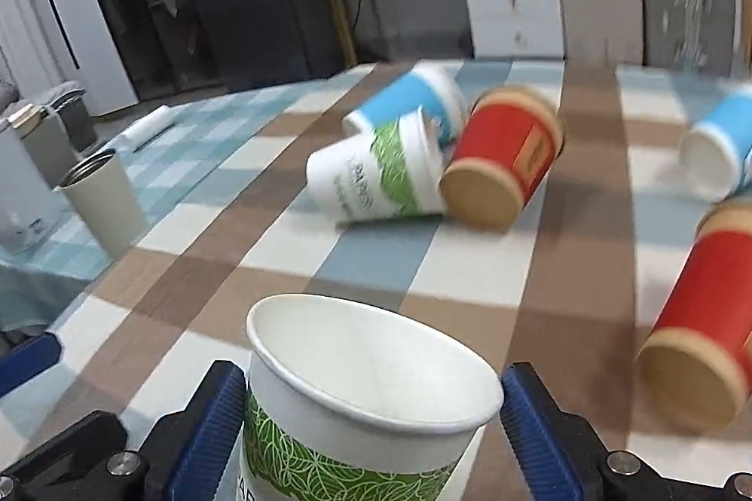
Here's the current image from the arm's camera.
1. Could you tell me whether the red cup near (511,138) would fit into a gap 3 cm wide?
No
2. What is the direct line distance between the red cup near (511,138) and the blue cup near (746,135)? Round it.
Around 18 cm
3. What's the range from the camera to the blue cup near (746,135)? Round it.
Around 24 cm
